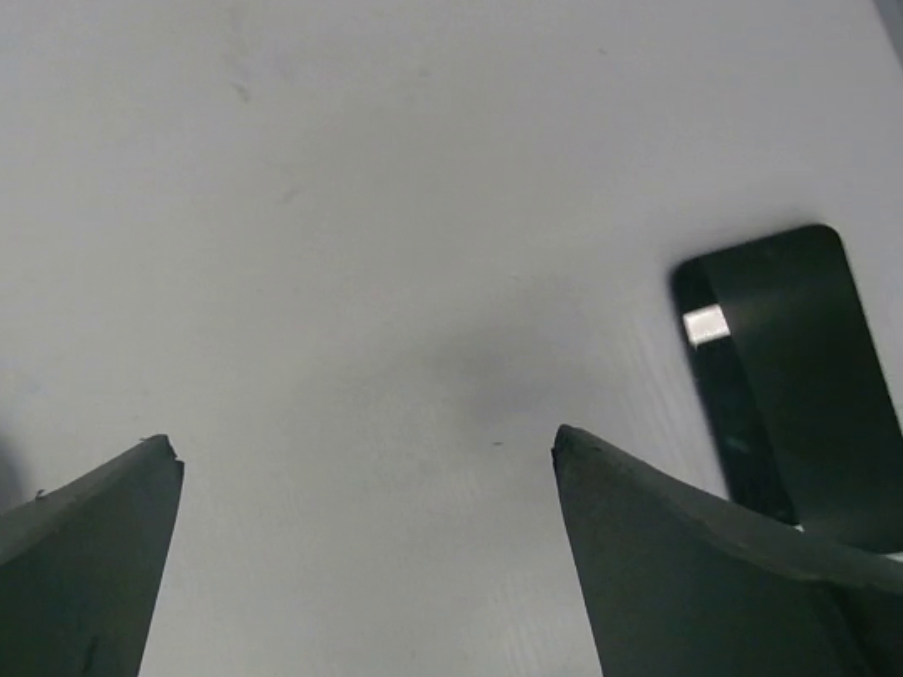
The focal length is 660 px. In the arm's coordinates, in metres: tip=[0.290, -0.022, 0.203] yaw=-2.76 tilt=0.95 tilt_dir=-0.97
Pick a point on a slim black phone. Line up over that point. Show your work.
Slim black phone: at (799, 413)
Spot straight below the gripper: (479, 409)
Offset right in the image ≈ 0.142 m
Offset up in the image ≈ -0.001 m
Image right, in the arm's axes = (cos(yaw), sin(yaw)) = (cos(-2.76), sin(-2.76)) = (-0.928, -0.372)
Image up, in the arm's axes = (-sin(yaw), cos(yaw)) = (0.372, -0.928)
Move = offset right × image right + offset up × image up = 0.142 × (-0.928, -0.372) + (-0.001) × (0.372, -0.928) = (-0.132, -0.052) m
New position = tip + move = (0.290, -0.022) + (-0.132, -0.052) = (0.158, -0.074) m
Distance to move = √((-0.132)² + (-0.052)²) = 0.142 m
Lined up before moving (within 0.02 m)? 0.142 ≥ 0.02, so no
